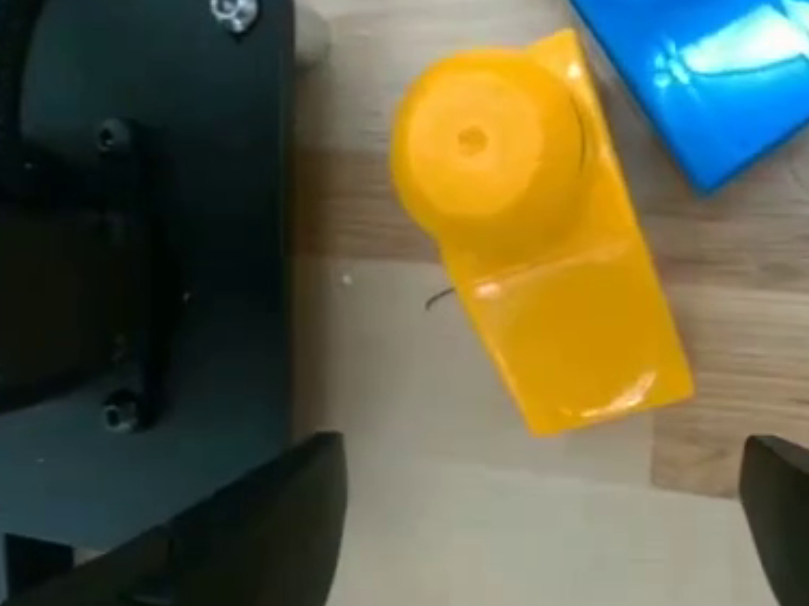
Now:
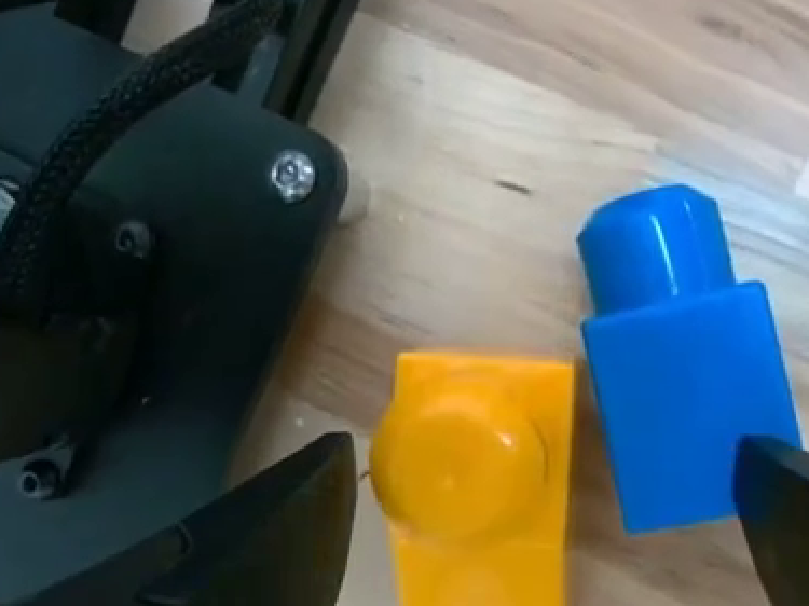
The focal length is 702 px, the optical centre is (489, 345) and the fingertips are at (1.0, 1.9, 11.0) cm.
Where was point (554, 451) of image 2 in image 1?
[589, 123]
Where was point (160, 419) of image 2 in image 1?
[209, 318]
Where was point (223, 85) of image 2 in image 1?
out of view
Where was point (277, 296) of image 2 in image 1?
[265, 142]
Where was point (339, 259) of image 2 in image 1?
[321, 104]
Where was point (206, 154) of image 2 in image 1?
[147, 24]
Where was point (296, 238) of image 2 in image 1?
[262, 71]
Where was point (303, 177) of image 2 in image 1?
[244, 1]
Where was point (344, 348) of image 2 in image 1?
[358, 187]
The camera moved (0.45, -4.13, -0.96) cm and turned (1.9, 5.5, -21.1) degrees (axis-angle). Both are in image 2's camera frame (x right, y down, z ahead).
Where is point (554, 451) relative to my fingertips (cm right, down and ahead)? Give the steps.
Match in image 1: (589, 123)
Lens distortion: small
With the camera's turn undone = (589, 123) rotated by (-1.9, -5.5, 21.1) degrees = (589, 188)
Shift in y = 188 - 451 = -263 px
Pixels from centre = 188 - 345 = -157 px
Depth = (focal length * move down - pixels from centre * move ahead) / shift = (702 * (-4.13) - (-157) * (-0.96)) / (-263) = (-2899.26 - 150.72) / (-263) = -3049.98 / (-263) = 11.6 cm
Right of the camera = (x - centre x) * depth / focal length = (554 - 489) * 11.6 / 702 = 1.1 cm
Down from the camera = (y - centre y) * depth / focal length = (451 - 345) * 11.6 / 702 = 1.8 cm
From the fingertips = (right, down, depth) - fingertips = (1.1, 1.8, 11.6) - (1.0, 1.9, 11.0) = (0.1, -0.1, 0.6) cm
Would the fingertips close on that exact spot? maybe
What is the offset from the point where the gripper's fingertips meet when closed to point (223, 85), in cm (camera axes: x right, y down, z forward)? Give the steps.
Match in image 1: out of view, so can't triangulate
Estimated depth ~ 14.7 cm
Right of the camera = (x - centre x) * depth / focal length = (223 - 489) * 14.7 / 702 = -5.6 cm
Down from the camera = (y - centre y) * depth / focal length = (85 - 345) * 14.7 / 702 = -5.4 cm
From the fingertips = (right, down, depth) - fingertips = (-5.6, -5.4, 14.7) - (1.0, 1.9, 11.0) = (-6.6, -7.3, 3.7) cm
Would the fingertips close on that exact spot? no
